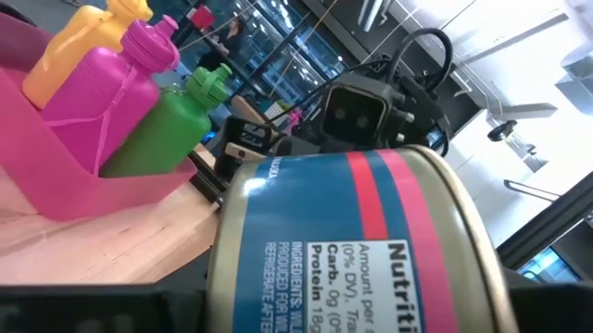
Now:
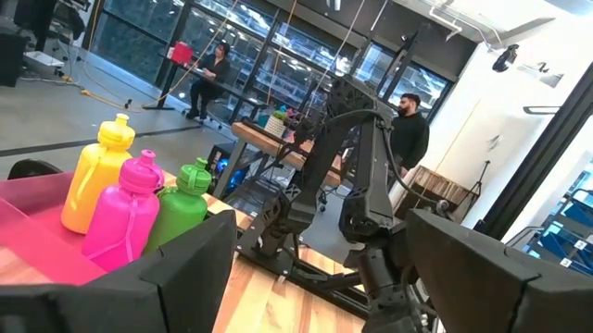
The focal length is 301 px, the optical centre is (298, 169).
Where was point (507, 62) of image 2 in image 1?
[502, 134]
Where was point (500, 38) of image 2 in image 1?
[502, 110]
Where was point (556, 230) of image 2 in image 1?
hidden
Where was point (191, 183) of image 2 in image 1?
[205, 87]
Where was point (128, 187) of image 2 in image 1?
[132, 51]
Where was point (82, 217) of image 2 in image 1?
[47, 86]
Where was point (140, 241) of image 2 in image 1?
[119, 134]
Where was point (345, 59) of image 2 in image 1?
hidden
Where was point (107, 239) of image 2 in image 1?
[79, 108]
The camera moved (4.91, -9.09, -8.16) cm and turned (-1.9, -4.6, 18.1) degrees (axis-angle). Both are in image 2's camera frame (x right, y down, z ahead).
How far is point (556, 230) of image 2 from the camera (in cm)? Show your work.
Match in image 1: hidden, so can't triangulate
Depth by eye ≈ 369.9 cm
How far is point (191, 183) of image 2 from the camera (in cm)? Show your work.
Match in image 1: (205, 87)
Lens distortion: small
Without the rotation = (205, 87) rotated by (1.9, 4.6, -18.1) degrees = (208, 107)
Disparity in y = 107 - 183 = -76 px
Pixels from centre = 107 - 169 = -62 px
Depth = (focal length * move down - pixels from centre * move ahead) / disparity = (301 * (-9.09) - (-62) * (-8.16)) / (-76) = (-2736.09 - 505.92) / (-76) = -3242.01 / (-76) = 42.7 cm
